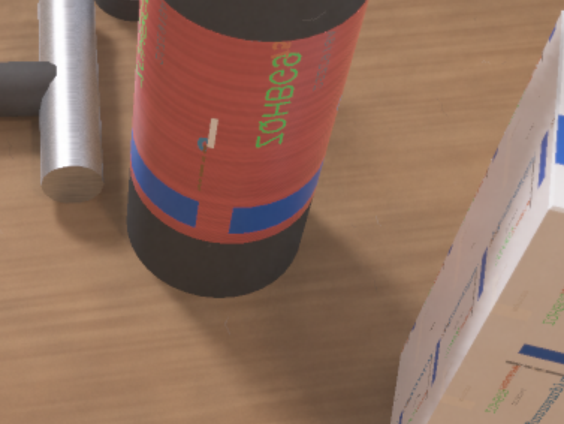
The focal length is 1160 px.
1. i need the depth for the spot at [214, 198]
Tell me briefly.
Looks like 42.6 centimetres.
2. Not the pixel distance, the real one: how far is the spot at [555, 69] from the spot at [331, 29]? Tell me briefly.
That's roughly 7.9 centimetres.
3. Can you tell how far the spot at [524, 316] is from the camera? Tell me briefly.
Somewhere near 32.2 centimetres.
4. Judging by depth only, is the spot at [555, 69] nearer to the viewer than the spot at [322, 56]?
Yes.
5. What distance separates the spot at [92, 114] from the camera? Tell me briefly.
50.1 centimetres.
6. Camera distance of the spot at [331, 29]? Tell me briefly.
It's 36.9 centimetres away.
